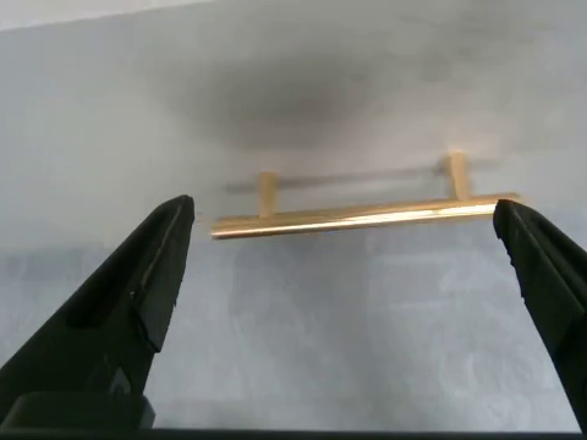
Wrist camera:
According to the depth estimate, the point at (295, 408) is 0.591 metres from the camera.
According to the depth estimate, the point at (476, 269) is 0.604 metres from the camera.
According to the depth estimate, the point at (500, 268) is 0.598 metres from the camera.
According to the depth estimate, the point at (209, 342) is 0.645 metres from the camera.
